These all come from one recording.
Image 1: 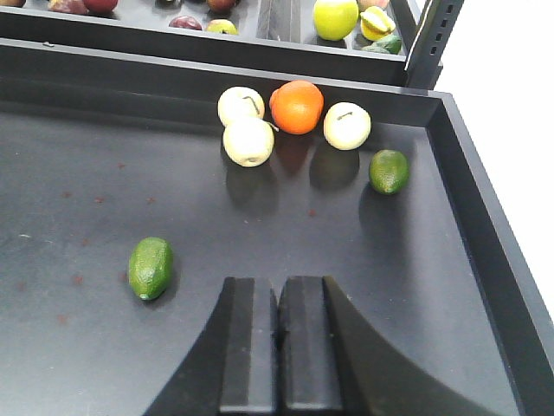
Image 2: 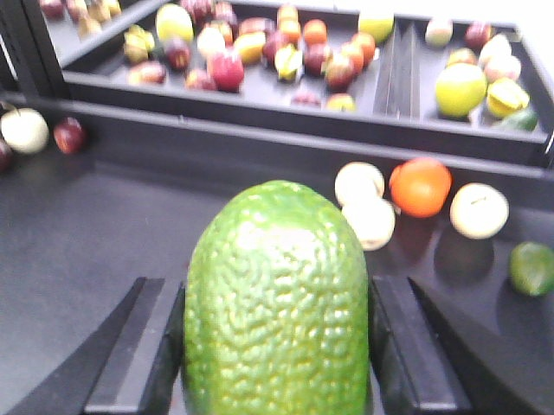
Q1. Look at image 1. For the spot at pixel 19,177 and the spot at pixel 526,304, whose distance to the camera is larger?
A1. The spot at pixel 19,177

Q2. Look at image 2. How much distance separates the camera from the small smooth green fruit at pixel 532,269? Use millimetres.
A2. 576 millimetres

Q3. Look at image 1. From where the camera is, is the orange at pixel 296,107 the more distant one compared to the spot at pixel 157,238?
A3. Yes

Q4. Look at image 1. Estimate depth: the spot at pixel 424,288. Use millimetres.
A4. 578 millimetres

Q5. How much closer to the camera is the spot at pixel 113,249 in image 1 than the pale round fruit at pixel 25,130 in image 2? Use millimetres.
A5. 258 millimetres

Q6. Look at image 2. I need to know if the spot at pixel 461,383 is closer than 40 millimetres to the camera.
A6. No

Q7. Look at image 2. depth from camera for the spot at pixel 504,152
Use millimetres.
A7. 815 millimetres

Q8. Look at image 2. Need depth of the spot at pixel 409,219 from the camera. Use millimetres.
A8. 724 millimetres

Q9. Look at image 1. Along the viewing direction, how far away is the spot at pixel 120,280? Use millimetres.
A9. 538 millimetres

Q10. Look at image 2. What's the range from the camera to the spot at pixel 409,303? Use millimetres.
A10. 108 millimetres

